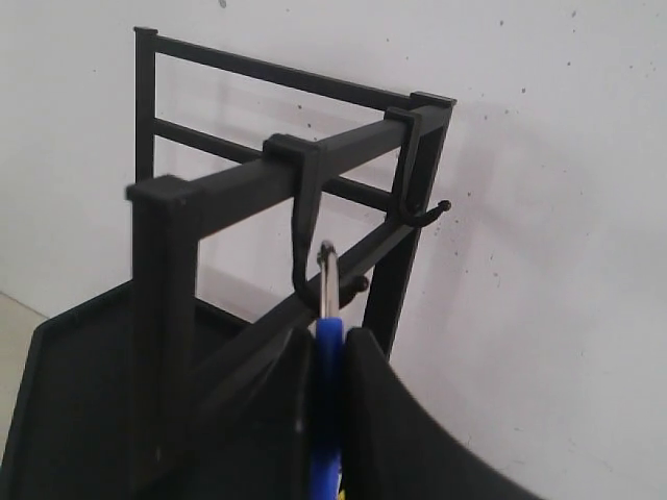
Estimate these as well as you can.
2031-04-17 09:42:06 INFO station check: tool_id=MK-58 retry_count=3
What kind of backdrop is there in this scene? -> There is a plain, pale wall with small dark specks on it.
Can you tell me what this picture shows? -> A black rack with hooks hanging from its top rail stands in front of a pale wall, with a blue object with a silvery tip held up in the foreground.
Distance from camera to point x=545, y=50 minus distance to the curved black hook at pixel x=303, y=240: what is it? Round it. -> roughly 16 cm
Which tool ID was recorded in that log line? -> The recorded tool ID was MK-58.
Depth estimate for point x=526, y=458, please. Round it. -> roughly 40 cm
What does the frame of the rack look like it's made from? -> It looks like it's made of black-painted metal.
